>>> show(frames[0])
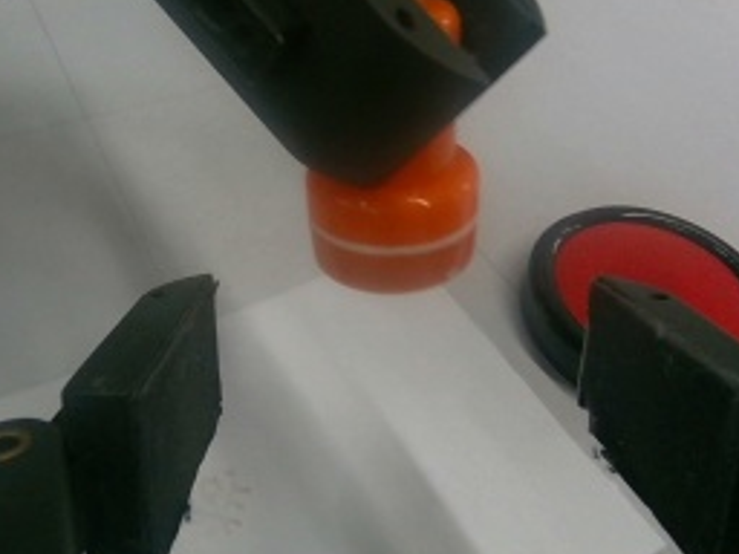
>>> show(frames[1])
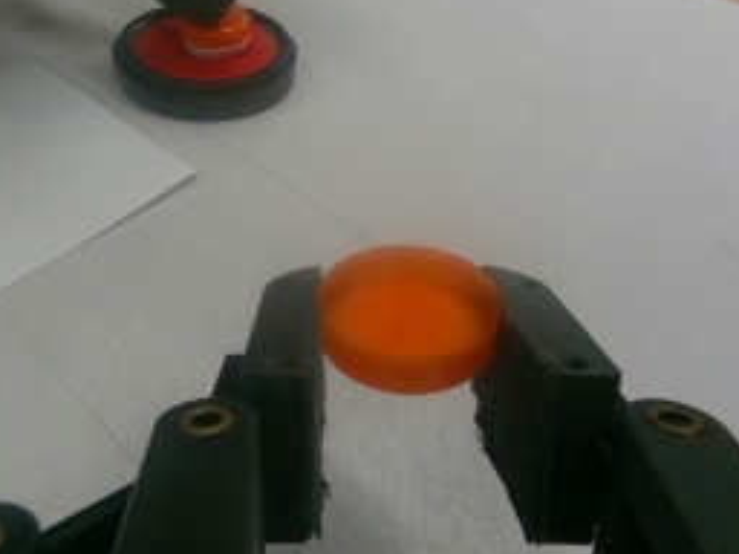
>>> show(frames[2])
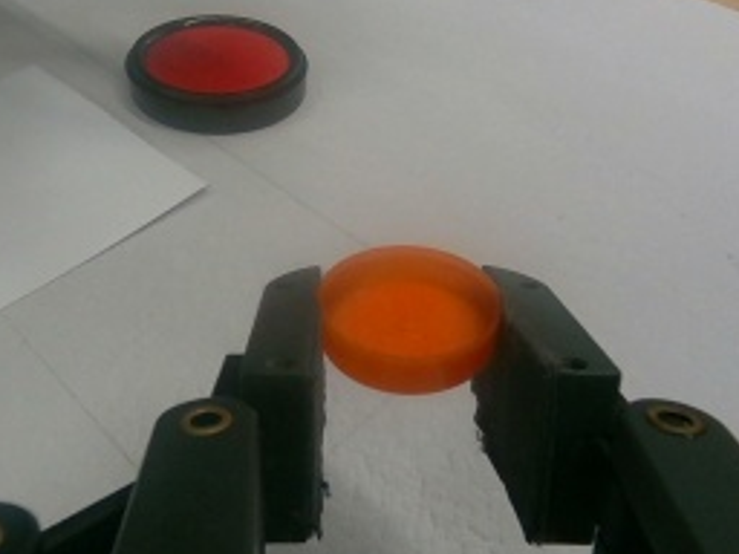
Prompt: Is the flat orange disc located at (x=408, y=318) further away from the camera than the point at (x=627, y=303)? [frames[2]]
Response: Nope

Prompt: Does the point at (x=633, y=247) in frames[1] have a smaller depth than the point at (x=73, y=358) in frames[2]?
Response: Nope

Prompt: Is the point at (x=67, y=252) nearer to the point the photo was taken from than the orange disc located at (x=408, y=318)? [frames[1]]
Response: Nope

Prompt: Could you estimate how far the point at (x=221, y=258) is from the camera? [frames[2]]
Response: 18.5 cm

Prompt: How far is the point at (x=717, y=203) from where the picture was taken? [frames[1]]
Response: 22.5 cm

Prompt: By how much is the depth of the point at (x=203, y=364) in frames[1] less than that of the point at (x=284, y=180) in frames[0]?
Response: 5.6 cm

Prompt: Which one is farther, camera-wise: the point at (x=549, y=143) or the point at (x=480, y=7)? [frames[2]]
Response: The point at (x=480, y=7)

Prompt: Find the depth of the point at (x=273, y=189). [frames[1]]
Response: 20.3 cm

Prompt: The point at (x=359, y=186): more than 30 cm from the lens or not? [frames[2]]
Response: Nope

